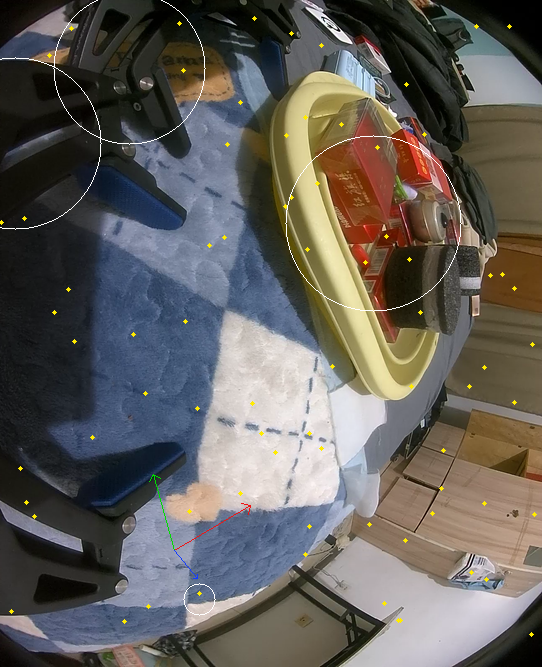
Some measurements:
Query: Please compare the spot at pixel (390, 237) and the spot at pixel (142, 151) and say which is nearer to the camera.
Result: the spot at pixel (142, 151)
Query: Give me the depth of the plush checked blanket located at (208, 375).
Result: 124 millimetres
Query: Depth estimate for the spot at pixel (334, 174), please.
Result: 119 millimetres
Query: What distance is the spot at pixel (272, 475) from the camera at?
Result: 152 millimetres
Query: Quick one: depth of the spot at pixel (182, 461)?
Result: 104 millimetres
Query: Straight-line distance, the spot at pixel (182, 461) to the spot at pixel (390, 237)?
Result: 203 millimetres
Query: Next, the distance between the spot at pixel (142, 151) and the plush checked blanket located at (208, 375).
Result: 115 millimetres
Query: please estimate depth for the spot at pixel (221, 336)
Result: 127 millimetres
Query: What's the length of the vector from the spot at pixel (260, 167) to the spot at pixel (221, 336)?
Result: 98 millimetres
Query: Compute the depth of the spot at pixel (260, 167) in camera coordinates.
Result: 129 millimetres
